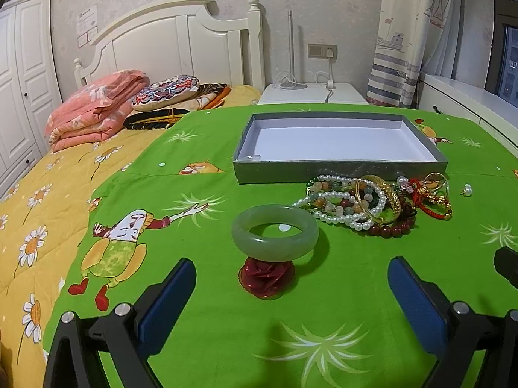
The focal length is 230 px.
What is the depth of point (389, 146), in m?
0.36
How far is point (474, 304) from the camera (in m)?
0.15
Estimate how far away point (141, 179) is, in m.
0.31
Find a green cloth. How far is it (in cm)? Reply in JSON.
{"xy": [331, 323], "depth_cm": 16.0}
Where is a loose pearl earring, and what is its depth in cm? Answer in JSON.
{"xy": [467, 189], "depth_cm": 26.1}
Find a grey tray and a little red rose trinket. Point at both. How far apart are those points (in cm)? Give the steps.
Grey tray: pixel (338, 169), depth ≈ 27.7 cm
Little red rose trinket: pixel (267, 278), depth ≈ 17.8 cm
Offset across the image ≈ 12.4 cm
Depth offset = 27.7 - 17.8 = 9.9 cm
Distance = √(offset across the image² + depth offset²) = √(12.4² + 9.9²) = 15.9 cm
